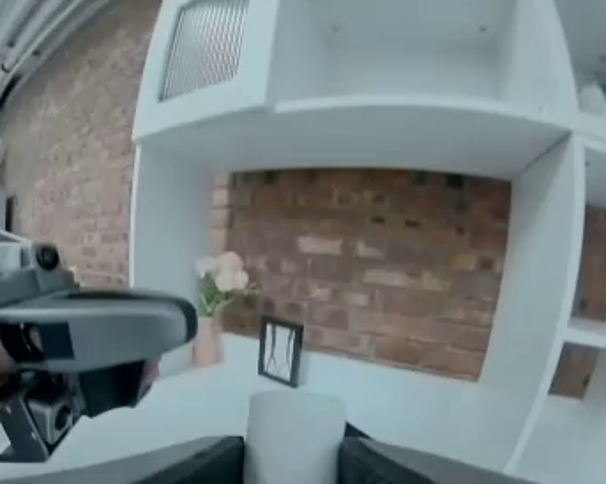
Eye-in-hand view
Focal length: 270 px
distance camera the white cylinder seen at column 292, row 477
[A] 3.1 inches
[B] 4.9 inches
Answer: A
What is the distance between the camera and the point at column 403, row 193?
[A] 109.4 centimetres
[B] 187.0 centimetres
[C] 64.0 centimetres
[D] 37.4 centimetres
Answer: C
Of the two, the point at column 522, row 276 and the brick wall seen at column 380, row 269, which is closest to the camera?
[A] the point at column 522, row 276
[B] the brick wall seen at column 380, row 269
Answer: A
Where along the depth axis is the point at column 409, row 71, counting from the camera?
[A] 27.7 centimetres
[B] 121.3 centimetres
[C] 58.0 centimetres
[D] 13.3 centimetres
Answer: C
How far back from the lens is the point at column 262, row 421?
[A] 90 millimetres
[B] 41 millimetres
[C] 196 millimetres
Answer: A
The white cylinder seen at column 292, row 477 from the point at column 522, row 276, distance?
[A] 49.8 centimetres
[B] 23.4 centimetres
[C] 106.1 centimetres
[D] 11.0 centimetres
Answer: A
